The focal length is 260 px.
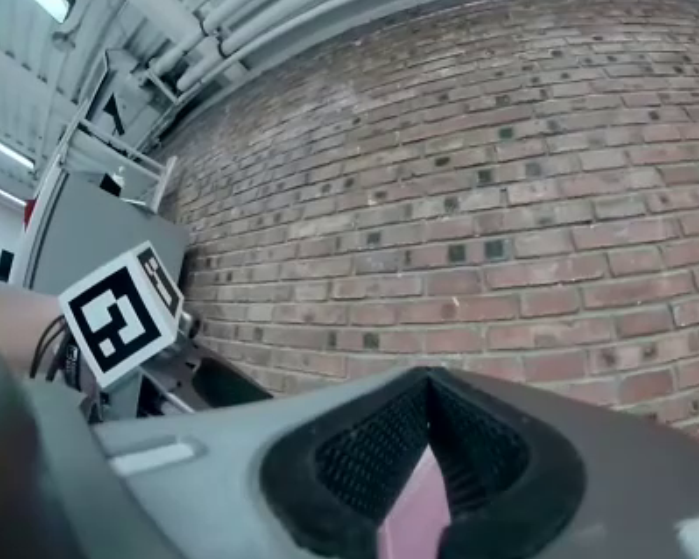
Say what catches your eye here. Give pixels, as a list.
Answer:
- thin pink strip [412, 552]

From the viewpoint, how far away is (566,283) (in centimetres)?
37.9

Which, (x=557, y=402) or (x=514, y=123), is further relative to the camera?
(x=514, y=123)

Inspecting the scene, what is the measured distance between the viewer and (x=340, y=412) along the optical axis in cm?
8.0

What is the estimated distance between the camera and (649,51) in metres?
0.258

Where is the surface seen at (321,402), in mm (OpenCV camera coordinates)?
(-10, 40, 87)

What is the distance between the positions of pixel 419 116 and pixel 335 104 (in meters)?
0.367

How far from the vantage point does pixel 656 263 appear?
0.279 metres

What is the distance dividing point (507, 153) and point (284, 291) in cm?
67.0

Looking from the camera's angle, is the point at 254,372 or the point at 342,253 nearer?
the point at 342,253

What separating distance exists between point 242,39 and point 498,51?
4.091 ft

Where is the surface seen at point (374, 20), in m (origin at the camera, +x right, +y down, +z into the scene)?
(0.031, -1.202, 0.908)

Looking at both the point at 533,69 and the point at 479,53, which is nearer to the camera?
the point at 533,69

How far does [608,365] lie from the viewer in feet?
1.036

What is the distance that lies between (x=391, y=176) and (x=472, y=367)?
1.596 feet

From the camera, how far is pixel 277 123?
1.007 meters

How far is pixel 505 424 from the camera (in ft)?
0.203

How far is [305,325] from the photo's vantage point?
69.1 cm
